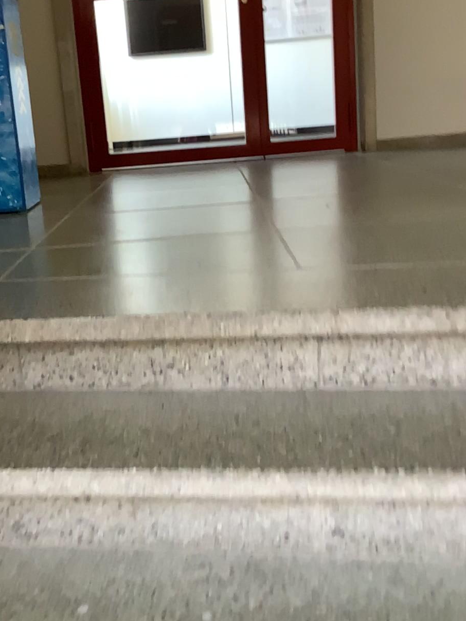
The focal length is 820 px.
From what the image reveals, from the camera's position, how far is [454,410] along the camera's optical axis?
4.78ft

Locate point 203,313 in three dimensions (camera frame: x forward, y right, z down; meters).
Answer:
(1.54, -0.06, 0.01)

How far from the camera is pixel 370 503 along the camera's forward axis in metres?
1.29

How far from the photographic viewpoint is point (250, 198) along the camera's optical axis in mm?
2984

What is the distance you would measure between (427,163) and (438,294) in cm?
230

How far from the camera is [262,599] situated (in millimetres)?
1233

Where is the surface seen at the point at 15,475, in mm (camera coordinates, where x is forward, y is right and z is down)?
(1340, -357, 270)

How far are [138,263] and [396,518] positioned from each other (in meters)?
0.97

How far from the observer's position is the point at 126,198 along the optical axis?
10.7 ft

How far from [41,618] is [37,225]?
5.92 ft

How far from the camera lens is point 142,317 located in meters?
1.56

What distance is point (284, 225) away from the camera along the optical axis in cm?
238

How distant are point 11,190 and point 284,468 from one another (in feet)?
7.26

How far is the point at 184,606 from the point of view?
48.2 inches

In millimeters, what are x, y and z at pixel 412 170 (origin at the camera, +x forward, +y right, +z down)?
(3463, 757, -590)

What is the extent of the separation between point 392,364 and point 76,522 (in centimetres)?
64

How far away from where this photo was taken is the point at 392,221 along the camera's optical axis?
231 cm
